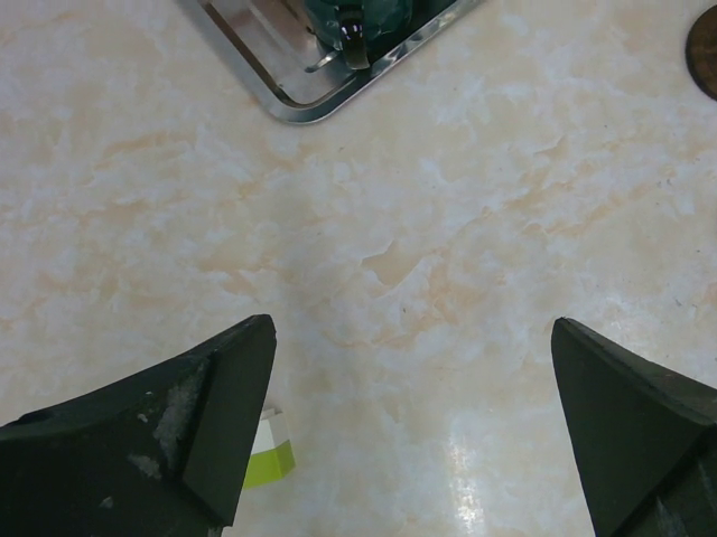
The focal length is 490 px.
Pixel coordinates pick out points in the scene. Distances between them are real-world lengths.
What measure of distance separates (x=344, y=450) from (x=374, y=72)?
279 mm

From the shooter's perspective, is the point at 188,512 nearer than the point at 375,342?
Yes

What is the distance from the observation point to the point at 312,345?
13.78 inches

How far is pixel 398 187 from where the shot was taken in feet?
1.177

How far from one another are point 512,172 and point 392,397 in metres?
0.184

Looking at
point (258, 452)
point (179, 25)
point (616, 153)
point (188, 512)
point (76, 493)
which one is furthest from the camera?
point (179, 25)

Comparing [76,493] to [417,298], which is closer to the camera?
[76,493]

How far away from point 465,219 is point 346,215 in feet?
0.287

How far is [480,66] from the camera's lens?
36.5cm

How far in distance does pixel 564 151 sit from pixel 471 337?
0.154m

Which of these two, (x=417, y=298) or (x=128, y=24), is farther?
(x=128, y=24)

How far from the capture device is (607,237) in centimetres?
33.0

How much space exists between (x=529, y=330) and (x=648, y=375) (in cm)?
24.7

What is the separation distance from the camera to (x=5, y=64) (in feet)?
1.391

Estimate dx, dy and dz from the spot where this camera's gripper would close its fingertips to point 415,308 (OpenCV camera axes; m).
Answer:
(0.025, 0.009, 0.195)

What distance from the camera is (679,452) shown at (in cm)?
7.3

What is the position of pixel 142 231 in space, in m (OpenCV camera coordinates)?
(-0.161, -0.028, 0.383)

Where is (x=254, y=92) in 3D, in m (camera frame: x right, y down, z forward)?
(-0.078, -0.135, 0.379)

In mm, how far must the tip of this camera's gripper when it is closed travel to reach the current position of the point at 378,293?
200

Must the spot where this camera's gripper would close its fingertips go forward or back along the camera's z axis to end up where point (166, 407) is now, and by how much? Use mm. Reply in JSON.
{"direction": "back", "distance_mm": 59}

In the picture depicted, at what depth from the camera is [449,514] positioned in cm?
31.8

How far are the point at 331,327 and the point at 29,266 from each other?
23.7 cm

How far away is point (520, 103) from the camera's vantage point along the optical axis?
1.165 ft

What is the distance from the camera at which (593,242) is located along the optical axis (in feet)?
1.086

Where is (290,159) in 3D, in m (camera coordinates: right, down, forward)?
(-0.050, -0.083, 0.375)

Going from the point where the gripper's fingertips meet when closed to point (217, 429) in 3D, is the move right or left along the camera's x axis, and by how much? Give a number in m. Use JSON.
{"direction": "left", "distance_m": 0.047}

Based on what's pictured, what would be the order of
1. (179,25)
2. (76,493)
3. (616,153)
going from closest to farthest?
(76,493)
(616,153)
(179,25)
